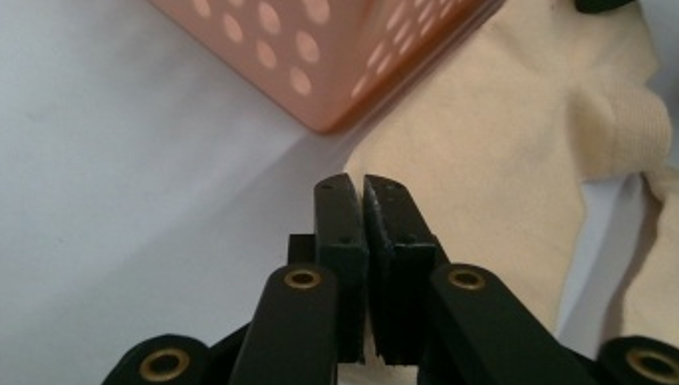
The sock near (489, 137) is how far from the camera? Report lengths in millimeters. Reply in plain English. Looking through the camera, the sock near (489, 137) is about 155 millimeters away.
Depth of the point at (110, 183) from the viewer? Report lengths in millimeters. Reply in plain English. The camera's distance to the point at (110, 183) comes out to 132 millimeters.
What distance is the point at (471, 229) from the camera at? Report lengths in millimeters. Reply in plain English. The camera depth at the point at (471, 229) is 137 millimeters.
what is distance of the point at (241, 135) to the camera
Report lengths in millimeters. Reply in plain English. Judging by eye, the point at (241, 135) is 152 millimeters from the camera.
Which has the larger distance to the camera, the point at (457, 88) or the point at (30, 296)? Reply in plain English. Of the point at (457, 88) and the point at (30, 296), the one farther from the camera is the point at (457, 88).
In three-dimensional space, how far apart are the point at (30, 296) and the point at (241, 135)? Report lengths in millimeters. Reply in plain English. The point at (30, 296) and the point at (241, 135) are 81 millimeters apart.
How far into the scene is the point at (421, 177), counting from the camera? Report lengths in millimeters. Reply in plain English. From where the picture was taken, the point at (421, 177) is about 127 millimeters away.
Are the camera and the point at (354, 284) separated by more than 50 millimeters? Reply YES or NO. YES
